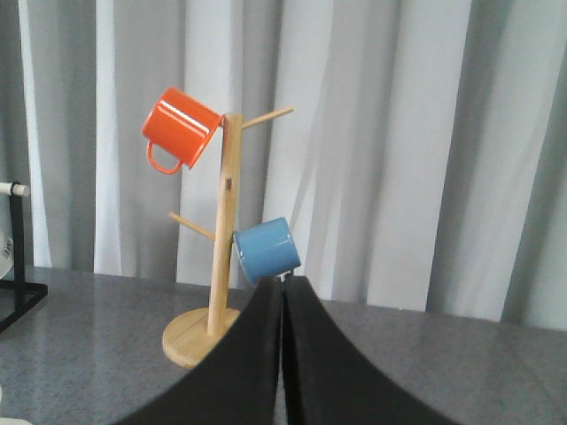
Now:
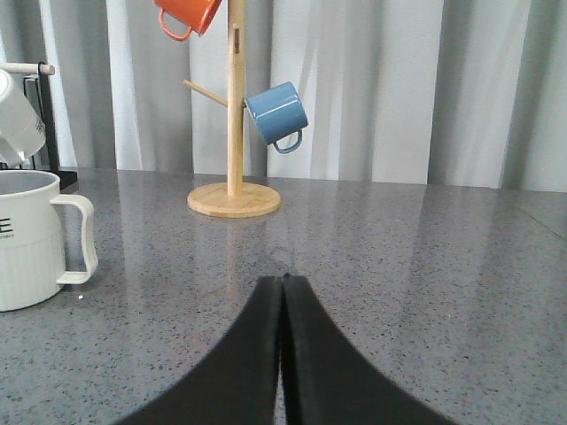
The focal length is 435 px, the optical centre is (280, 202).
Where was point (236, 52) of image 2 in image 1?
[229, 189]
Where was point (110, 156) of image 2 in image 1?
[89, 255]
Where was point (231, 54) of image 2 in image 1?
[222, 191]
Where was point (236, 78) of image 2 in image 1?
[225, 214]
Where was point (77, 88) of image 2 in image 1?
[58, 187]
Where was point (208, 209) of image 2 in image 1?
[183, 360]
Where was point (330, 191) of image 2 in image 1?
hidden
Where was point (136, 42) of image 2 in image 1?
[125, 149]
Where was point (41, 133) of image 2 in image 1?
[8, 257]
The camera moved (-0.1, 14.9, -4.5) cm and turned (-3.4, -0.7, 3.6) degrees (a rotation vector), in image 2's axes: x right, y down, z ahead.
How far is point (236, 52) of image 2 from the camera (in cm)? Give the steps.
Match in image 1: (229, 189)
Lens distortion: small
With the camera's turn undone = (229, 189) rotated by (3.4, 0.7, -3.6) degrees = (233, 166)
Disparity in y = 166 - 52 = 114 px
Pixels from centre = 166 - 202 = -36 px
Depth = (focal length × move down - pixels from centre × move ahead) / disparity = (435 × 14.9 - (-36) × (-4.5)) / 114 = (6481.5 - 162) / 114 = 6319.5 / 114 = 55.4 cm
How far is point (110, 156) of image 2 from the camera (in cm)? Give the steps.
Match in image 1: (89, 255)
Lens distortion: small
With the camera's turn undone = (89, 255) rotated by (3.4, 0.7, -3.6) degrees = (99, 240)
Disparity in y = 240 - 156 = 84 px
Pixels from centre = 240 - 202 = 38 px
Depth = (focal length × move down - pixels from centre × move ahead) / disparity = (435 × 14.9 - 38 × (-4.5)) / 84 = (6481.5 - (-171)) / 84 = 6652.5 / 84 = 79.2 cm
